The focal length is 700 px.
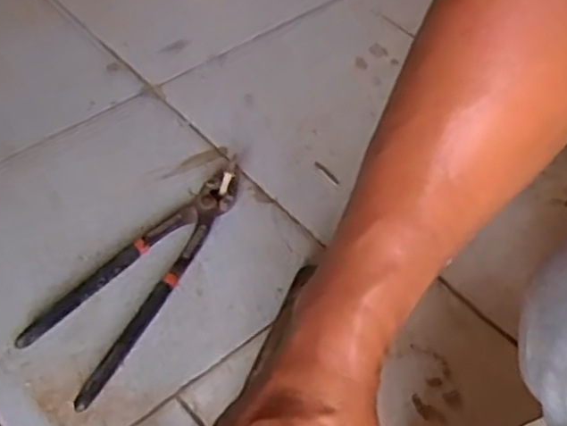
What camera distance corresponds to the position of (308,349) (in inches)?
13.19

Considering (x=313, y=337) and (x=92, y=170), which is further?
(x=92, y=170)

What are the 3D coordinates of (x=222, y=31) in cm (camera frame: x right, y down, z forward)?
(-7.0, -21.0, 81.4)

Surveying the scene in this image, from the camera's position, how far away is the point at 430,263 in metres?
0.339

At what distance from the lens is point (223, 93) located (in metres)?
0.750

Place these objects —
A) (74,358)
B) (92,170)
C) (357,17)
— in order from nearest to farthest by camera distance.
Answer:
(74,358) < (92,170) < (357,17)

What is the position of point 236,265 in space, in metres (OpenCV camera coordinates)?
(-0.042, 0.046, 0.611)

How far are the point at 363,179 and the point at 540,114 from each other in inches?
3.51

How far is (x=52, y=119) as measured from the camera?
701 mm

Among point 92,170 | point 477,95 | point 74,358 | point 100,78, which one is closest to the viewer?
point 477,95

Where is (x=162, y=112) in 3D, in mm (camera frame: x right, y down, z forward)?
(-125, -105, 728)

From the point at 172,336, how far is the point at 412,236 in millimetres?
287

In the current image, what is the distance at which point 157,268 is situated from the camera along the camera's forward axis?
606mm

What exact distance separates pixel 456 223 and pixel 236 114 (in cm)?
42.7

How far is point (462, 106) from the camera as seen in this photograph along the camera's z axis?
326 millimetres

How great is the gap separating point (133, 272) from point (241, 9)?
400 millimetres

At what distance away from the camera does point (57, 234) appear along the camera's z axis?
607 millimetres

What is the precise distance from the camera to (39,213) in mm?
619

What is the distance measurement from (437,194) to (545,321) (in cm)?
7.8

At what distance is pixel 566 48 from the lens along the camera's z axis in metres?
0.324

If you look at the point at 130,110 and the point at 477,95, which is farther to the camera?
the point at 130,110

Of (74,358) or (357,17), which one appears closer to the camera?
(74,358)

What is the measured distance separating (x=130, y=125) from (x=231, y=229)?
0.555ft
